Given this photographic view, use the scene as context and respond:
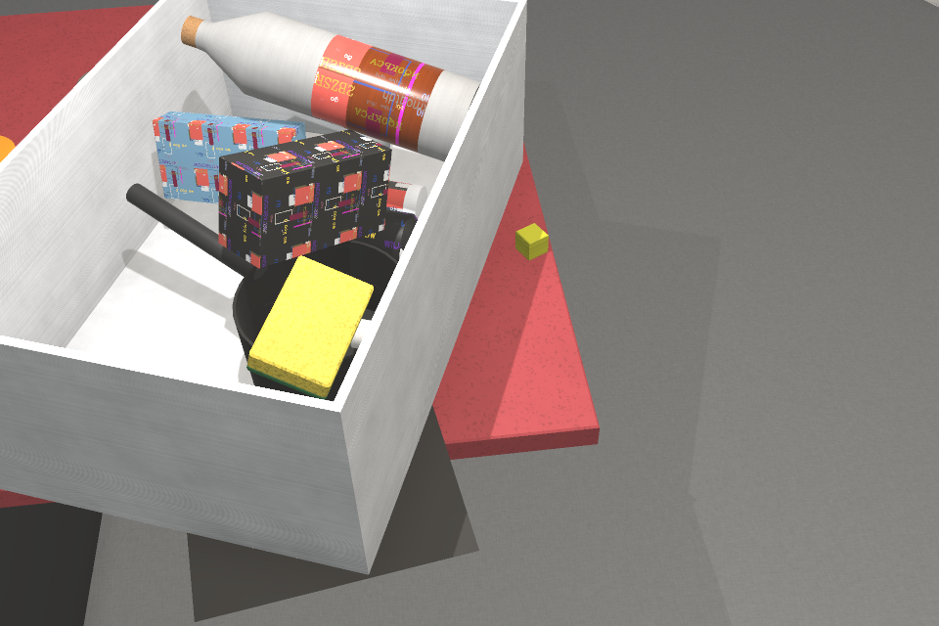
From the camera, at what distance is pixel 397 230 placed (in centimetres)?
106.1

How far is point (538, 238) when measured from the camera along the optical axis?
1106 millimetres

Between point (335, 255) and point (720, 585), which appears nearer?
point (335, 255)

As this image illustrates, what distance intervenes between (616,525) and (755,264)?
2.635ft

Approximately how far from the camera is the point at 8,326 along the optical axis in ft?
3.072

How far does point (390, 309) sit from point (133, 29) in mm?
516

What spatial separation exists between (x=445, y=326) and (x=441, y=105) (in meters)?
0.217

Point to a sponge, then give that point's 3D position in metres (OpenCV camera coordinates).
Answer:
(310, 328), at (-0.138, 0.013, 0.860)

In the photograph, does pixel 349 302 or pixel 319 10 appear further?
pixel 319 10

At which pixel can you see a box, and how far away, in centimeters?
(302,196), 92.3 centimeters

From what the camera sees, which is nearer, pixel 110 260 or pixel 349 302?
pixel 349 302

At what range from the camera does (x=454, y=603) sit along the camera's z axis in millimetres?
1711

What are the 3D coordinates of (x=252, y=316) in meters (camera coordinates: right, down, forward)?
(-0.217, 0.003, 0.991)

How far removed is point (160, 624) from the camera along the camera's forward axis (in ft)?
5.554

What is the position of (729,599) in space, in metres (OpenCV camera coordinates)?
(0.448, 0.494, 1.708)

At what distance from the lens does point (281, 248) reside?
93.1 centimetres

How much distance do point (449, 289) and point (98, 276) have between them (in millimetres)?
397

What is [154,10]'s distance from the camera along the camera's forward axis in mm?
1091

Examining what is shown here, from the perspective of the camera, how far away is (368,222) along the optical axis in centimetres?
100.7
